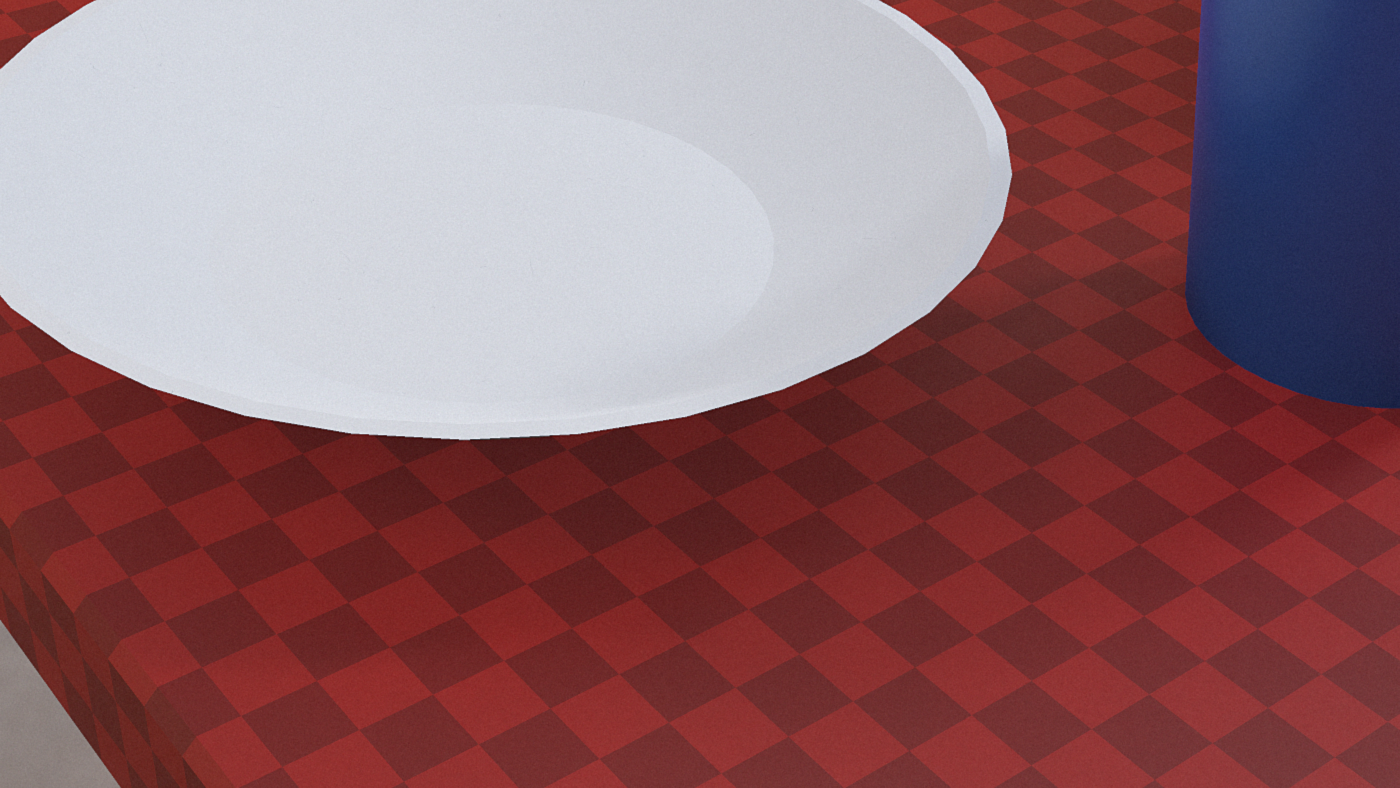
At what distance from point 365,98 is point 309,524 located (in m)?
0.10

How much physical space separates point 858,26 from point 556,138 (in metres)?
0.05

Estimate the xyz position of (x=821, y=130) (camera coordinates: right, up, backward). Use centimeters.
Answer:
(2.0, 4.2, -33.3)

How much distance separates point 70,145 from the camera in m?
0.31

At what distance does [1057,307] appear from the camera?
1.031ft

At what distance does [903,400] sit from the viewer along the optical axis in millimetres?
294

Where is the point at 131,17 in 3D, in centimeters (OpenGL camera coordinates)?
(-9.2, 6.1, -33.5)

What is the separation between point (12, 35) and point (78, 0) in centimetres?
1.7

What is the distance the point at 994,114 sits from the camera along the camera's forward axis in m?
0.31

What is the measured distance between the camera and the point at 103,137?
31.7 cm

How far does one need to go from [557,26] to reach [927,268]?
0.345 ft

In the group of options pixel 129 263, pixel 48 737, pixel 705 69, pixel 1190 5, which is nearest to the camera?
pixel 129 263

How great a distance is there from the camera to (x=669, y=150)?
341mm

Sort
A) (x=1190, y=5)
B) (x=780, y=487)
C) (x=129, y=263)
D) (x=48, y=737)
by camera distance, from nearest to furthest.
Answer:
(x=780, y=487)
(x=129, y=263)
(x=1190, y=5)
(x=48, y=737)

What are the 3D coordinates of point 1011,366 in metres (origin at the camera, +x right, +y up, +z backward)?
(0.045, 0.004, -0.301)

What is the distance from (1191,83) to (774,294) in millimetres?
113

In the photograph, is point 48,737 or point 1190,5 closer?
point 1190,5

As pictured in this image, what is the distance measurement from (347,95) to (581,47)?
4.1 cm

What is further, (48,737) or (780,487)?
(48,737)

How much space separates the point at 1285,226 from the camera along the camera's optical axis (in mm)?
283

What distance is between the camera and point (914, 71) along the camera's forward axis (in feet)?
1.08

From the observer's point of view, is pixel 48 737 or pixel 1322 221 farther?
pixel 48 737

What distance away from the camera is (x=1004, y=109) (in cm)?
36.5
